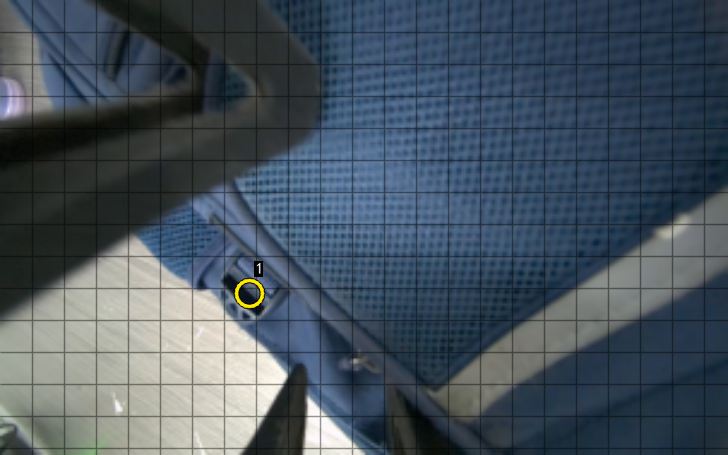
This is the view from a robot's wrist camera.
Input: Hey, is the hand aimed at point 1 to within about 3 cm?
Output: no
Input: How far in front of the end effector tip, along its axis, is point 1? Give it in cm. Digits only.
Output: 3.4
